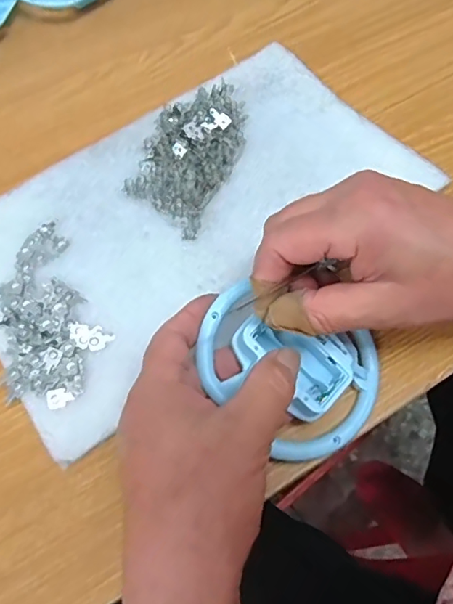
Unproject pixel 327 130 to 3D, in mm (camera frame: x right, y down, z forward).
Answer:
(75, -128, 380)

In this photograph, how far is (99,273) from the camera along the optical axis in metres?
0.332

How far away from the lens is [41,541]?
275 mm

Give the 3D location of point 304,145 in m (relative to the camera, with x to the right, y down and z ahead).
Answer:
(0.057, -0.115, 0.375)

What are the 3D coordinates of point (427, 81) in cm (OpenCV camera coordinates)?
(16.6, -18.2, 42.0)

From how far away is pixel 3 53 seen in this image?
1.453 feet

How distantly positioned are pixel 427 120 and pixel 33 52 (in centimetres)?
34.2

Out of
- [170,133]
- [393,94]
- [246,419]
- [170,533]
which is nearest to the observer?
[170,533]

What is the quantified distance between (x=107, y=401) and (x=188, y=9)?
1.218 ft

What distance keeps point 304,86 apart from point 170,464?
315mm

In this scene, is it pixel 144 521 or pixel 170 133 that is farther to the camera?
pixel 170 133

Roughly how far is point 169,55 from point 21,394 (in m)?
0.311

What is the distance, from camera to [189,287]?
0.326 metres

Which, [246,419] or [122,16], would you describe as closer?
[246,419]

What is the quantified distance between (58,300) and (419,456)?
912 mm

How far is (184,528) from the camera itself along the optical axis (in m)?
0.200

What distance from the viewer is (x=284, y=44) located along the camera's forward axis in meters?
0.440

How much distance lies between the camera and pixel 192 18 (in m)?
0.460

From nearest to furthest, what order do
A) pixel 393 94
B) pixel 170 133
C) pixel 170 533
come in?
1. pixel 170 533
2. pixel 170 133
3. pixel 393 94

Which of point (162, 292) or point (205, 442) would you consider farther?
point (162, 292)

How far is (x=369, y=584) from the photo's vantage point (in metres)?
0.417

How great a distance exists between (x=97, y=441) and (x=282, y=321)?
4.83 inches

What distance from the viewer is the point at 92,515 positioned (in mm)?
281
